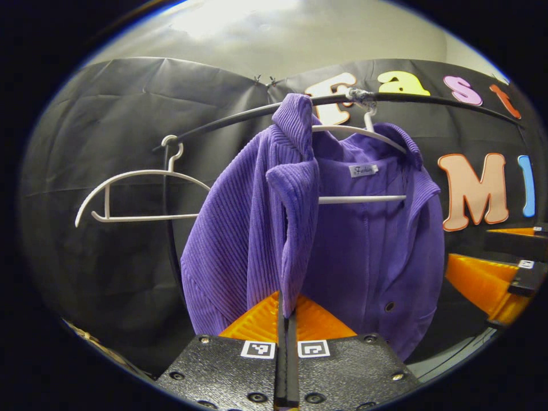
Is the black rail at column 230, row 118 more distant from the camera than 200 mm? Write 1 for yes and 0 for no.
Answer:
1
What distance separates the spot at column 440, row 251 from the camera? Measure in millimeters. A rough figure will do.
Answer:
About 199 mm.
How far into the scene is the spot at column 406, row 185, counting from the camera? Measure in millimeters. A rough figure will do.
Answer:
About 214 mm.
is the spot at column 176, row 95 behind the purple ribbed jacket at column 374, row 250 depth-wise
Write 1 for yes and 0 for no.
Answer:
1
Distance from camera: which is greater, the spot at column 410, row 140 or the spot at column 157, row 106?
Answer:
The spot at column 157, row 106.
